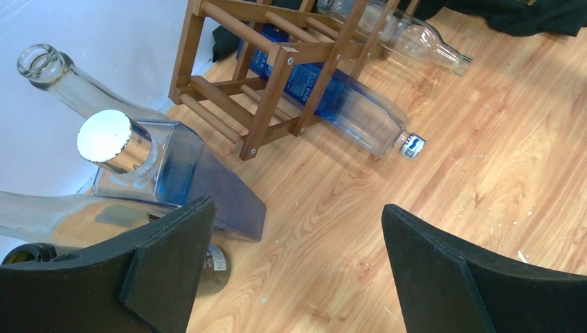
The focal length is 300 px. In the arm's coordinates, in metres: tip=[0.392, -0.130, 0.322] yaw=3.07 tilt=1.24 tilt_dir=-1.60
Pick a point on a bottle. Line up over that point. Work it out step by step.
Bottle: at (46, 65)
Spot straight below the gripper: (328, 258)
Error right in the image ≈ -0.182 m
Error up in the image ≈ 0.104 m
Image right, in the arm's axes = (cos(yaw), sin(yaw)) = (cos(3.07), sin(3.07)) = (-0.997, 0.072)
Image up, in the arm's axes = (-sin(yaw), cos(yaw)) = (-0.072, -0.997)
Move = error right × image right + error up × image up = -0.182 × (-0.997, 0.072) + 0.104 × (-0.072, -0.997) = (0.174, -0.117) m
Goal = tip + move = (0.392, -0.130) + (0.174, -0.117) = (0.566, -0.247) m
Length of the move = √(0.174² + (-0.117)²) = 0.210 m
Already lined up (within 0.02 m)? 0.210 ≥ 0.02, so no
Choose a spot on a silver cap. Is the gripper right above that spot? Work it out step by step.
Silver cap: at (115, 143)
Spot straight below the gripper: (328, 258)
Error right in the image ≈ -0.104 m
Error up in the image ≈ 0.036 m
Image right, in the arm's axes = (cos(yaw), sin(yaw)) = (cos(3.07), sin(3.07)) = (-0.997, 0.072)
Image up, in the arm's axes = (-sin(yaw), cos(yaw)) = (-0.072, -0.997)
Move = error right × image right + error up × image up = -0.104 × (-0.997, 0.072) + 0.036 × (-0.072, -0.997) = (0.101, -0.043) m
Goal = tip + move = (0.392, -0.130) + (0.101, -0.043) = (0.493, -0.173) m
Length of the move = √(0.101² + (-0.043)²) = 0.110 m
Lined up (within 0.02 m)? 0.110 ≥ 0.02, so no
